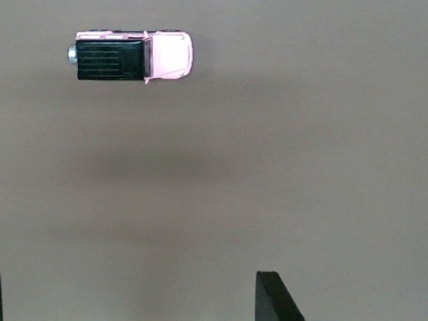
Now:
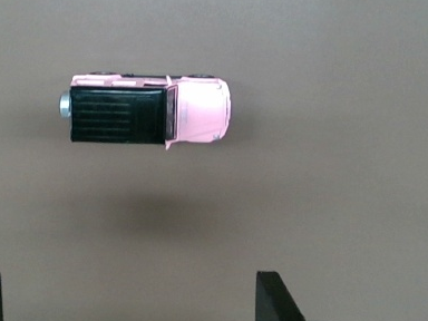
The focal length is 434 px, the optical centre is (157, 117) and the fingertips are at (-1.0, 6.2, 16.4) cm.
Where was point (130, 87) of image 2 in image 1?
[119, 40]
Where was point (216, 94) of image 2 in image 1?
[181, 43]
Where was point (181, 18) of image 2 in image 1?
out of view
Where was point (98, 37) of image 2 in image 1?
[94, 3]
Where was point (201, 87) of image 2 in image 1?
[169, 38]
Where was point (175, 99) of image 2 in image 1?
[150, 48]
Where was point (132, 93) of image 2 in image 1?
[119, 43]
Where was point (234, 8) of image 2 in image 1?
out of view
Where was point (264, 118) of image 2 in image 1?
[219, 60]
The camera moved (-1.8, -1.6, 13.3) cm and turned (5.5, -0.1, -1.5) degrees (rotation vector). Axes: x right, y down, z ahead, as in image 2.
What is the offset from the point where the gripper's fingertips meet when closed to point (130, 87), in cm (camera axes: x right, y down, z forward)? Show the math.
Same point in image 1: (119, 40)
Lens distortion: small
With the camera's turn undone = (119, 40) rotated by (-5.5, 0.1, 1.5) degrees = (122, 81)
Disparity in x = 122 − 130 = -8 px, too small to triangulate
Depth ≈ 31.5 cm
Right of the camera = (x − centre x) × depth / focal length = (130 − 157) × 31.5 / 434 = -2.0 cm
Down from the camera = (y − centre y) × depth / focal length = (87 − 117) × 31.5 / 434 = -2.2 cm
From the fingertips = (right, down, depth) − fingertips = (-2.0, -2.2, 31.5) − (-1.0, 6.2, 16.4) = (-1.0, -8.4, 15.1) cm
Between the fingers? no
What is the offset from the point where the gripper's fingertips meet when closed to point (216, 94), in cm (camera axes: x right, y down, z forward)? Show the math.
Same point in image 1: (181, 43)
Lens distortion: small
With the camera's turn undone = (181, 43) rotated by (-5.5, 0.1, 1.5) degrees = (183, 86)
Disparity in x = 183 − 216 = -33 px
Pixels from centre = 183 − 157 = 26 px
Depth = (focal length × move right − pixels from centre × move ahead) / disparity = (434 × (-1.8) − 26 × 13.3) / (-33) = (-781.2 − 345.8) / (-33) = -1127 / (-33) = 34.2 cm
Right of the camera = (x − centre x) × depth / focal length = (216 − 157) × 34.2 / 434 = 4.6 cm
Down from the camera = (y − centre y) × depth / focal length = (94 − 117) × 34.2 / 434 = -1.8 cm
From the fingertips = (right, down, depth) − fingertips = (4.6, -1.8, 34.2) − (-1.0, 6.2, 16.4) = (5.6, -8.0, 17.8) cm
Between the fingers? no
